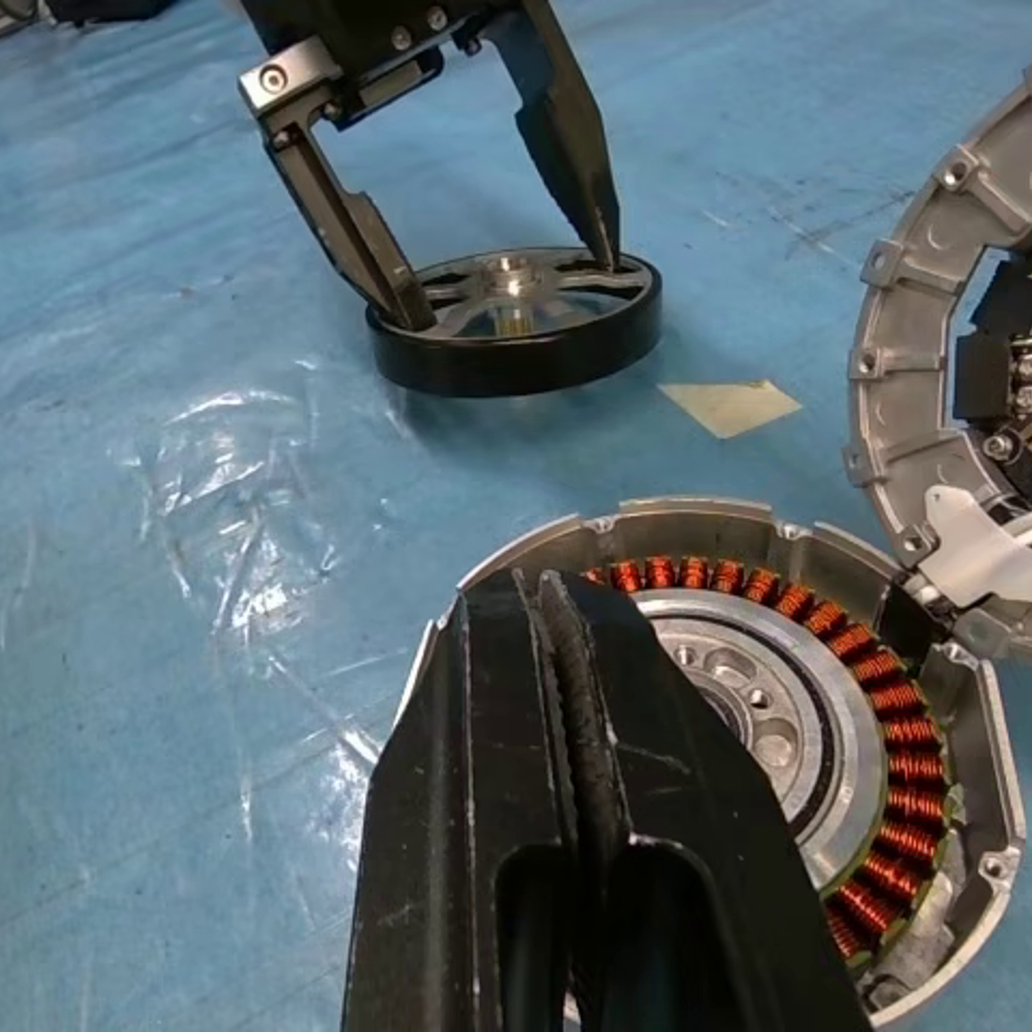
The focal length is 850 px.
> How far is the lid at (987,452) from where the picture was taken?
131 millimeters.
> Give the 3D distance separating the small pale scrap at (729,409) and the lid at (987,452).
99 millimeters.
> What depth does the camera see the small pale scrap at (729,409) at?
228 millimeters.
> What's the real length of the small pale scrap at (729,409), longest dimension?
29 millimeters.
